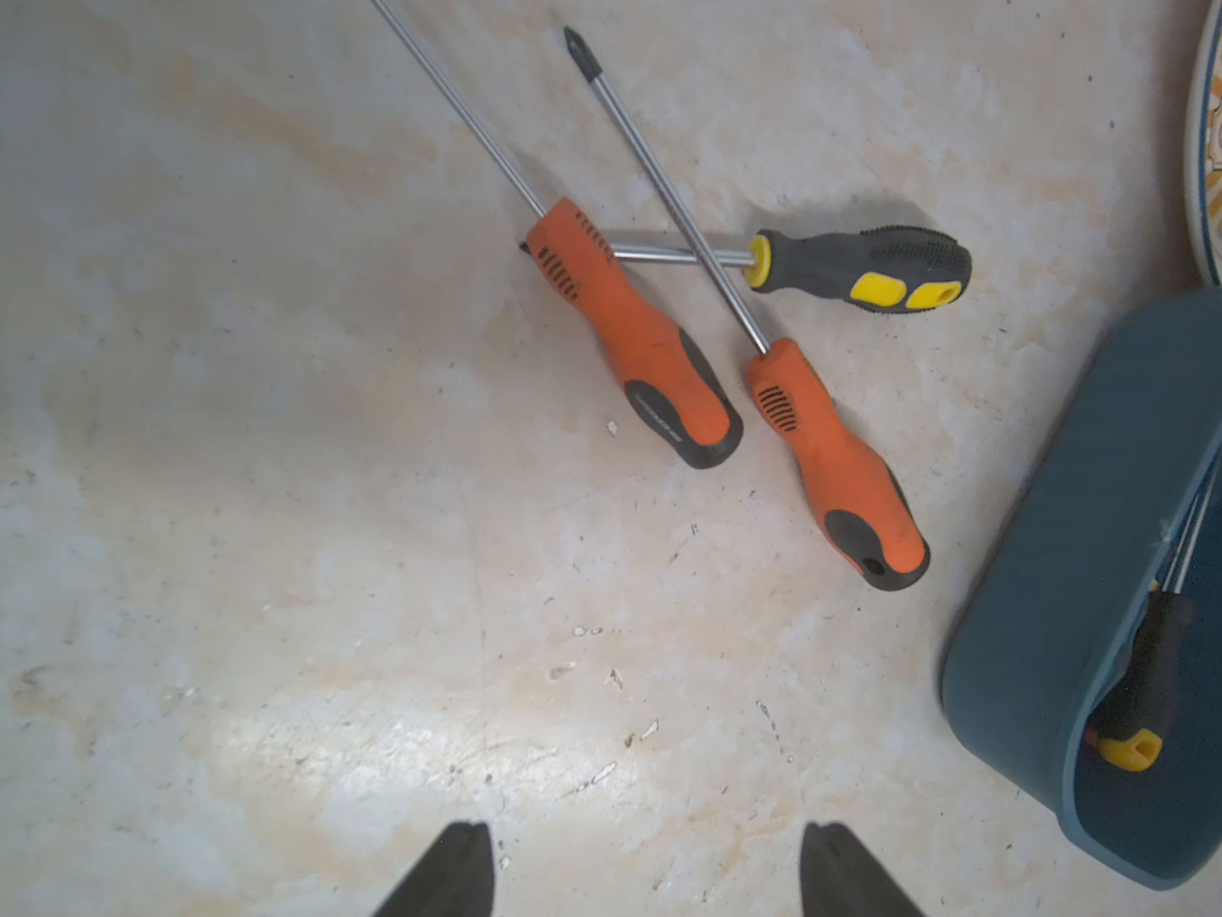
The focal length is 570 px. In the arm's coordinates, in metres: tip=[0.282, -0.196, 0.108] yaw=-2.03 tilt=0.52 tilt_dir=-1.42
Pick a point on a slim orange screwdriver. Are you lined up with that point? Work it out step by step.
Slim orange screwdriver: at (861, 513)
Spot straight below the gripper: (499, 631)
Offset right in the image ~ 0.118 m
Offset up in the image ~ 0.032 m
Image right, in the arm's axes = (cos(yaw), sin(yaw)) = (cos(-2.03), sin(-2.03)) = (-0.443, -0.896)
Image up, in the arm's axes = (-sin(yaw), cos(yaw)) = (0.896, -0.443)
Move = offset right * image right + offset up * image up = 0.118 * (-0.443, -0.896) + 0.032 * (0.896, -0.443) = (-0.024, -0.120) m
Target = tip + move = (0.282, -0.196) + (-0.024, -0.120) = (0.258, -0.316) m
Length of the move = sqrt((-0.024)**2 + (-0.120)**2) = 0.122 m
Lined up (within 0.02 m)? 0.122 >= 0.02, so no
